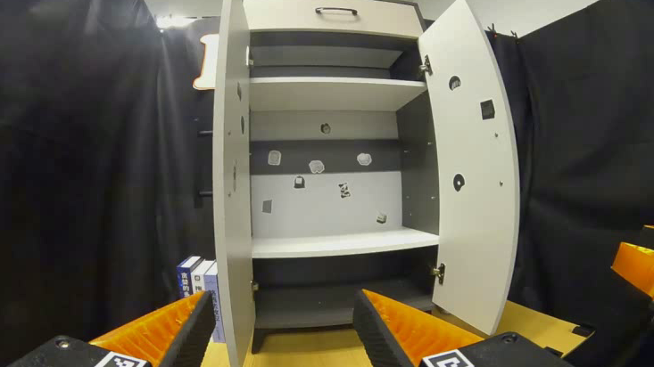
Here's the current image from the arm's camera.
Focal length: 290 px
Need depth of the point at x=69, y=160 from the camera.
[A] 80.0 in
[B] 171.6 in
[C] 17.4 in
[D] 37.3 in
[C]
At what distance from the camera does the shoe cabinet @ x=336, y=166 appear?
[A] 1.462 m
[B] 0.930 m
[B]
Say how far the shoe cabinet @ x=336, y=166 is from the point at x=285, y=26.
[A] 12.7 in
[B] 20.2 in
[B]
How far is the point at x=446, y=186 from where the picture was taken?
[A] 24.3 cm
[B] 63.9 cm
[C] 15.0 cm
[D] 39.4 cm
[B]
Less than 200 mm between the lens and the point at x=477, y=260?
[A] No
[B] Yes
[A]
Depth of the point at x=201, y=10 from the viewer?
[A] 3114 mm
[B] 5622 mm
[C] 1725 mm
[C]
